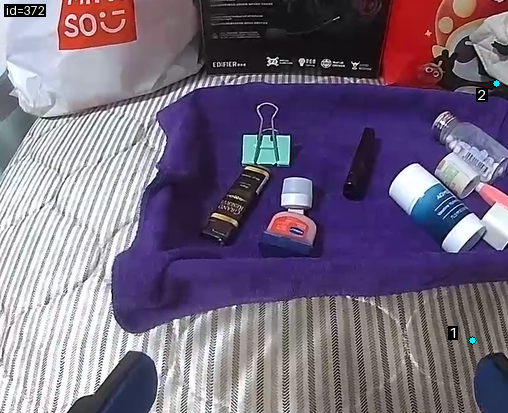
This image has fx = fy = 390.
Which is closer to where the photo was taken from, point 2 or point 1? Point 1
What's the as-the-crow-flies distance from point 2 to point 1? 13.5 inches
